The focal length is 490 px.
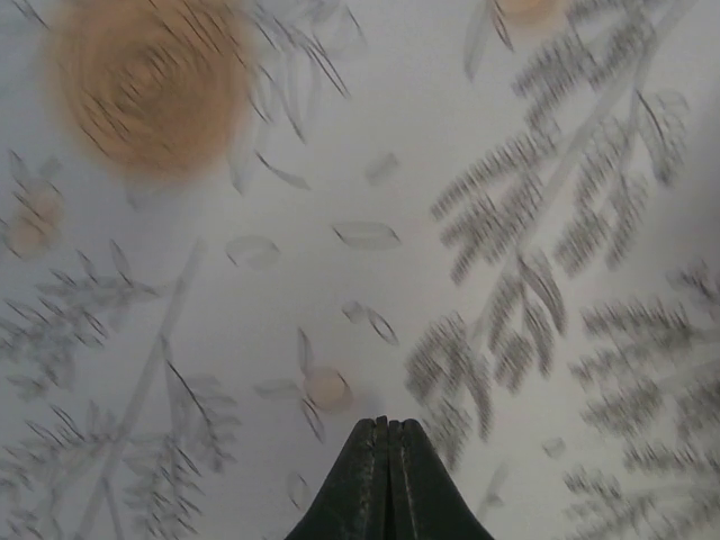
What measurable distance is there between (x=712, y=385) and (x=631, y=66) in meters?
0.06

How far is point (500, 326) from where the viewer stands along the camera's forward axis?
0.10m

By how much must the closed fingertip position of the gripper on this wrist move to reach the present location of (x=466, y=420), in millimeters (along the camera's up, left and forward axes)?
(3, -17, 7)

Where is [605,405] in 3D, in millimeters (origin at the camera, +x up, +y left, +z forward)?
(-27, -50, 96)

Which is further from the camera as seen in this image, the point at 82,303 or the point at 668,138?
the point at 82,303

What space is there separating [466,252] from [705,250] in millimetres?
45

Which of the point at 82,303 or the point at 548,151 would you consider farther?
the point at 82,303

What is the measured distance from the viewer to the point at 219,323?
0.354 ft

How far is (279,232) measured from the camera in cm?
10.3

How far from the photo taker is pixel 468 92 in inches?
3.66

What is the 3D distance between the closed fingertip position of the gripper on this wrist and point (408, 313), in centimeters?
2.6

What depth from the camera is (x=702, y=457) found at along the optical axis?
94 mm

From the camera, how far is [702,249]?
0.09 m

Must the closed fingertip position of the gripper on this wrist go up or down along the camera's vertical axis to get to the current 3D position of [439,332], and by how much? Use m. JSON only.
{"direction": "up", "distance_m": 0.021}

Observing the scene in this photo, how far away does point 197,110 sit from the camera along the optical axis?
10.3 centimetres

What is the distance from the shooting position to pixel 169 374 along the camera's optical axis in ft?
0.37

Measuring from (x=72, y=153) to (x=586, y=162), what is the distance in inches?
4.26

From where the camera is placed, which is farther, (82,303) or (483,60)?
(82,303)

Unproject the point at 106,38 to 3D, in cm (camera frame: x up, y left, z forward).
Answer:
(4.9, 5.3, 10.4)

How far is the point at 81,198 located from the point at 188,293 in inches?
1.26

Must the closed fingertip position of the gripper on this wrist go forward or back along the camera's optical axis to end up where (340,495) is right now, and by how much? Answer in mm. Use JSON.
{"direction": "back", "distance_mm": 32}

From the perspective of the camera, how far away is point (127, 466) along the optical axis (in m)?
0.12

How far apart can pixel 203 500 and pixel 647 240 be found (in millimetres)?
112

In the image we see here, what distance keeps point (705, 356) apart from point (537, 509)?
0.152 ft

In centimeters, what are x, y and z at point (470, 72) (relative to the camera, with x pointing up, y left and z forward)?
(3.8, -2.1, 9.3)
